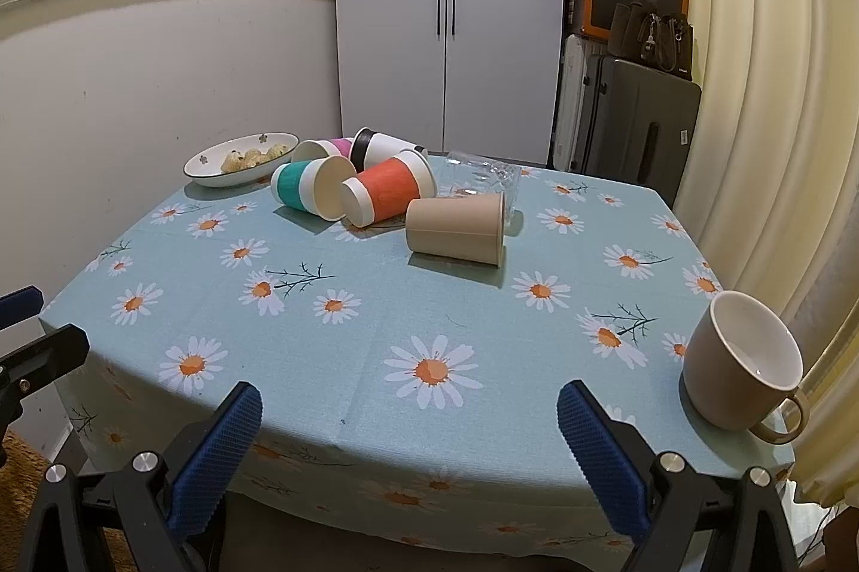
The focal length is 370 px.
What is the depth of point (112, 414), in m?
0.318
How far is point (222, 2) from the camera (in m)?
0.715
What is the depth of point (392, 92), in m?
1.518
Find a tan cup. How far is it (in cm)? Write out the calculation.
Location: (453, 226)
Endpoints: (405, 230), (503, 230)
Size in the image = 503 − 405 = 98 px
Real size ≈ 8.7 cm
Distance from the camera = focal length × real size / size in the image = 370 × 8.7 / 98 = 32.8 cm
